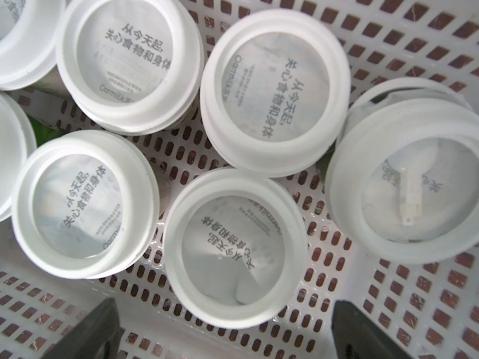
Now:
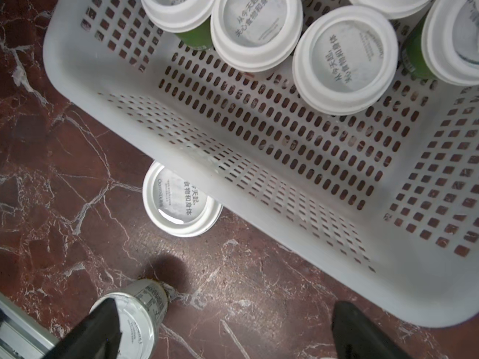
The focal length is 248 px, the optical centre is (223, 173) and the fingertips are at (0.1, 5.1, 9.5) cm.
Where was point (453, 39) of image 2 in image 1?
[366, 216]
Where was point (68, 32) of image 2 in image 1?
out of view
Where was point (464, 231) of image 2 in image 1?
out of view
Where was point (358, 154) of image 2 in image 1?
[289, 301]
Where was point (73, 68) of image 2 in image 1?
out of view
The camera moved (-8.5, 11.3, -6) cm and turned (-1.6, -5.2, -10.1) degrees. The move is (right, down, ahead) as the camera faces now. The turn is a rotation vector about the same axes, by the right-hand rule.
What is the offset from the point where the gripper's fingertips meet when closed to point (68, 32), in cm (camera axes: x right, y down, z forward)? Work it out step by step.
In image 1: out of view, so can't triangulate
Estimated depth: about 19.7 cm
Right of the camera: about -12.4 cm
Down from the camera: about -10.4 cm
From the fingertips = (right, down, depth) - fingertips = (-12.4, -10.4, 19.7) - (0.1, 5.1, 9.5) = (-12.5, -15.5, 10.2) cm
Between the fingers? no
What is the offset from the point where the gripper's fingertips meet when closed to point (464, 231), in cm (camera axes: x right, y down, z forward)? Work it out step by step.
In image 1: out of view, so can't triangulate
Estimated depth: about 16.6 cm
Right of the camera: about 16.2 cm
Down from the camera: about 3.7 cm
From the fingertips = (right, down, depth) - fingertips = (16.2, 3.7, 16.6) - (0.1, 5.1, 9.5) = (16.1, -1.4, 7.1) cm
Between the fingers? no
